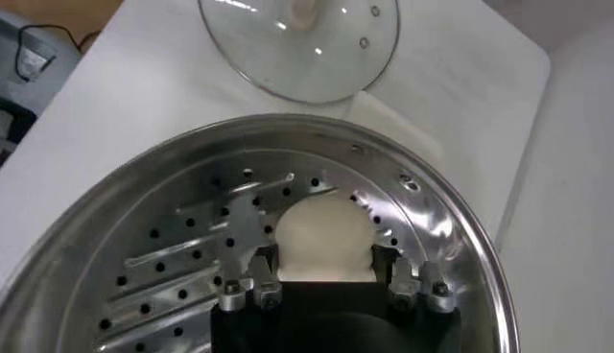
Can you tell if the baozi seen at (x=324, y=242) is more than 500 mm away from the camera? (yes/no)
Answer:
No
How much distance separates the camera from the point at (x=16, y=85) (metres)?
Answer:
0.753 m
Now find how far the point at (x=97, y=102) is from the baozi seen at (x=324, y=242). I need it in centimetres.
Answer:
30.7 cm
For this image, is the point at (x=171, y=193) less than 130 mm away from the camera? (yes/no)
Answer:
No
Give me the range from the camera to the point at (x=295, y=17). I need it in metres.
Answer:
0.400 m
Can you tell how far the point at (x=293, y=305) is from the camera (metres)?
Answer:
0.150 m
